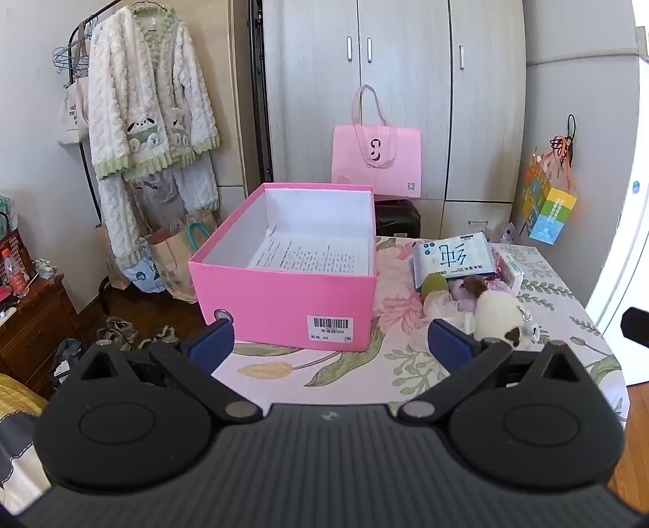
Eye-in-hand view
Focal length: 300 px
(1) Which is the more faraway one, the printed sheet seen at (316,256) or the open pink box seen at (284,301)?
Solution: That would be the printed sheet.
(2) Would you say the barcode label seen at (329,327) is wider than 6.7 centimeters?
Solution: no
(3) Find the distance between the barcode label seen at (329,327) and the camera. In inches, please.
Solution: The barcode label seen at (329,327) sits about 12.6 inches away.
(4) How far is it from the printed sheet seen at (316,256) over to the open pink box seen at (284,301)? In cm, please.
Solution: Just about 21.9 centimeters.
